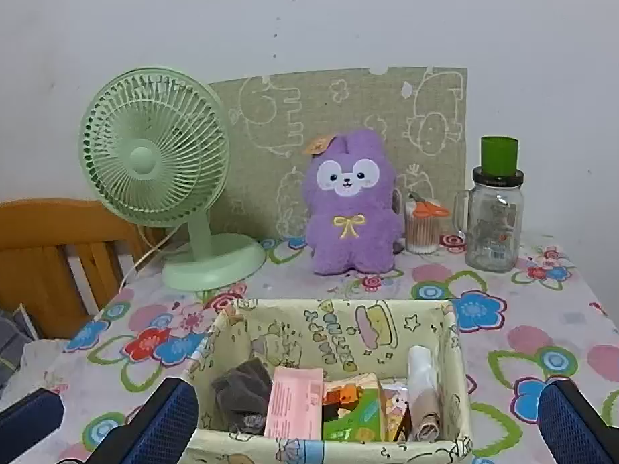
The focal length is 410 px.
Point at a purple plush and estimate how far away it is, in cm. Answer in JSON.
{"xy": [351, 208], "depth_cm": 57.1}
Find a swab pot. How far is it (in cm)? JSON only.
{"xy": [424, 228], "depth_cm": 62.1}
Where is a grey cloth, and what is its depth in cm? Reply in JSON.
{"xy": [243, 396], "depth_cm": 27.7}
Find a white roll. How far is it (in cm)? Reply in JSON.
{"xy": [422, 389], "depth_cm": 29.3}
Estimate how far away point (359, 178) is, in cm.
58.5
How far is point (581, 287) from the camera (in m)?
0.524
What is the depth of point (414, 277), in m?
0.578
